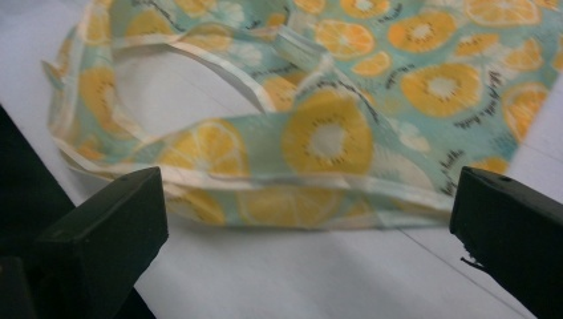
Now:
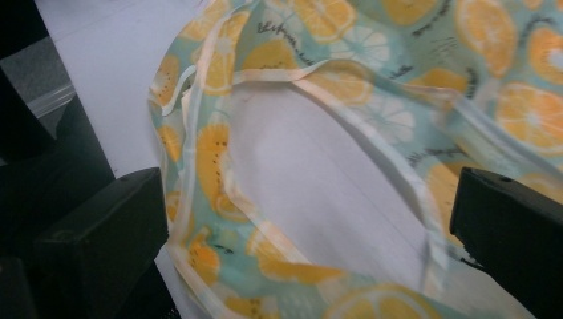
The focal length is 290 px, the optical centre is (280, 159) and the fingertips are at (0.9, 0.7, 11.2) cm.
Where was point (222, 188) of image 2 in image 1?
[110, 115]
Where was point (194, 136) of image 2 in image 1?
[77, 70]
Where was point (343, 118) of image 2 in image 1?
[206, 60]
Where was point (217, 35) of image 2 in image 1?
[93, 3]
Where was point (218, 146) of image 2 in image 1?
[104, 85]
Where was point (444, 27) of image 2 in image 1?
out of view
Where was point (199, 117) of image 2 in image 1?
[83, 61]
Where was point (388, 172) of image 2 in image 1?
[237, 85]
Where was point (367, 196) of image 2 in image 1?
[223, 104]
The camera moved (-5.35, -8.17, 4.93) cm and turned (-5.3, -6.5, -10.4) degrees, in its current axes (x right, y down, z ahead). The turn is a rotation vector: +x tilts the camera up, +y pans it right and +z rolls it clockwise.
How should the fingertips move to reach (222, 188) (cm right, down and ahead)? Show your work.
Same point in image 1: (110, 115)
Lens distortion: small
Without the rotation = (110, 115) rotated by (5.3, 6.5, 10.4) degrees = (161, 64)
Parallax in y = 64 − 188 = -124 px
Pixels from centre = 64 − 159 = -95 px
Depth = (focal length × move down − pixels from centre × move ahead) ÷ parallax = (290 × (-8.17) − (-95) × 4.93) ÷ (-124) = (-2369.3 − (-468.35)) ÷ (-124) = -1900.95 ÷ (-124) = 15.3 cm
Right of the camera = (x − centre x) × depth ÷ focal length = (222 − 280) × 15.3 ÷ 290 = -3.1 cm
Down from the camera = (y − centre y) × depth ÷ focal length = (188 − 159) × 15.3 ÷ 290 = 1.5 cm
Offset = (right, down, depth) − fingertips = (-3.1, 1.5, 15.3) − (0.9, 0.7, 11.2) = (-4.0, 0.8, 4.1) cm
Is that point where the fingertips would close? no
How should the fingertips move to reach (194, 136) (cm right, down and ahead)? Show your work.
Same point in image 1: (77, 70)
Lens distortion: small
Without the rotation = (77, 70) rotated by (5.3, 6.5, 10.4) degrees = (137, 15)
Parallax in y = 15 − 136 = -121 px
Pixels from centre = 15 − 159 = -144 px
Depth = (focal length × move down − pixels from centre × move ahead) ÷ parallax = (290 × (-8.17) − (-144) × 4.93) ÷ (-121) = (-2369.3 − (-709.92)) ÷ (-121) = -1659.38 ÷ (-121) = 13.7 cm
Right of the camera = (x − centre x) × depth ÷ focal length = (194 − 280) × 13.7 ÷ 290 = -4.1 cm
Down from the camera = (y − centre y) × depth ÷ focal length = (136 − 159) × 13.7 ÷ 290 = -1.1 cm
Offset = (right, down, depth) − fingertips = (-4.1, -1.1, 13.7) − (0.9, 0.7, 11.2) = (-5.0, -1.8, 2.5) cm
Is that point where the fingertips would close? no
